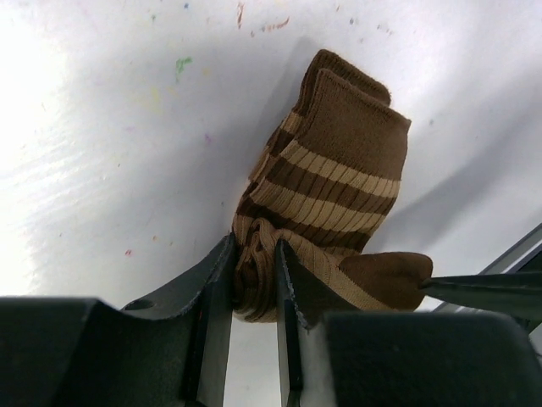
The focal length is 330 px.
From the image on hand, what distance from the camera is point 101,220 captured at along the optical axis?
0.131 m

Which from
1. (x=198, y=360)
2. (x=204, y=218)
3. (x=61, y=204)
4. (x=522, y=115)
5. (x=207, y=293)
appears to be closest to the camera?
(x=198, y=360)

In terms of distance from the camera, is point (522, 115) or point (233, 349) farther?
point (522, 115)

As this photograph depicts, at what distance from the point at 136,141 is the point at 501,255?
28.5 cm

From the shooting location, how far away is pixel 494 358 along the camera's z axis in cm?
3.1

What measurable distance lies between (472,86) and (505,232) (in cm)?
12.8

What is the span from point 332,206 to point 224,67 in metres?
0.076

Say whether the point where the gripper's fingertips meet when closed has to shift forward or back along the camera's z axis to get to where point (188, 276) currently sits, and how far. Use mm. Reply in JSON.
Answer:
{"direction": "back", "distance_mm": 52}

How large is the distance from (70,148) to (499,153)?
25.7cm

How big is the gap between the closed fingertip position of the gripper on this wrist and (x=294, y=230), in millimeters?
19

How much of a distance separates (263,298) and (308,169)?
0.056 m

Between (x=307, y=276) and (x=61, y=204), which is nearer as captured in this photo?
(x=307, y=276)

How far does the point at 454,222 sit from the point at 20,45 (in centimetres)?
25.0

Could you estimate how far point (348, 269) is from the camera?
0.155 metres

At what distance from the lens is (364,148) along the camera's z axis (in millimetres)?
144

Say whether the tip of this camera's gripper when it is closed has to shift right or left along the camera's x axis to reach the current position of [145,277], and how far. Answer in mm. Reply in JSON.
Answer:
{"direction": "left", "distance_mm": 49}

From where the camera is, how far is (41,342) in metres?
0.031

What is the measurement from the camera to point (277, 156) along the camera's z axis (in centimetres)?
13.6

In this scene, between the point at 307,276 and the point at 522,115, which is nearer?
the point at 307,276

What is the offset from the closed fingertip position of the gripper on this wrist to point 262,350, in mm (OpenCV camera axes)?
(2, 63, 34)

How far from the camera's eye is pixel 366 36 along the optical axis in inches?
6.28

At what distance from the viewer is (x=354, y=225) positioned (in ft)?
0.535

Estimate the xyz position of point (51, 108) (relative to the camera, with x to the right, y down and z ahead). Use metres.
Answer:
(-0.076, -0.034, 0.114)

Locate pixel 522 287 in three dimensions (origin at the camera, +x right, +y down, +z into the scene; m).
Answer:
(0.090, 0.029, 0.117)

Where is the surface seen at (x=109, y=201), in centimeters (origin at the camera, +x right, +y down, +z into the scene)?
(-6.3, -0.2, 13.1)

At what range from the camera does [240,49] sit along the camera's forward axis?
13.6cm

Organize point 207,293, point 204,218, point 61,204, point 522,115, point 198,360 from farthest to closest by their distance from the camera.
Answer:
point 522,115
point 204,218
point 61,204
point 207,293
point 198,360
